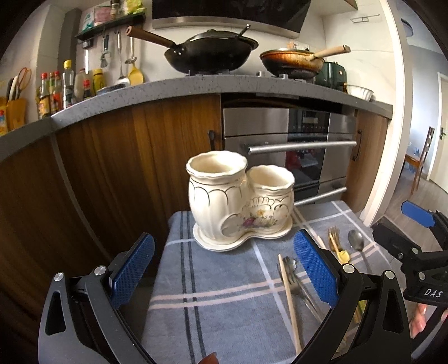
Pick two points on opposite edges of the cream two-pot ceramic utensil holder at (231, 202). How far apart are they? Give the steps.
Actual span ≈ 16.0 cm
Edges: (189, 200), (293, 192)
Apparent span = sqrt((293 - 189)^2 + (200 - 192)^2) = 104 px
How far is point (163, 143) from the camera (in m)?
0.399
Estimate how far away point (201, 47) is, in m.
0.432
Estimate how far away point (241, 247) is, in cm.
29.4
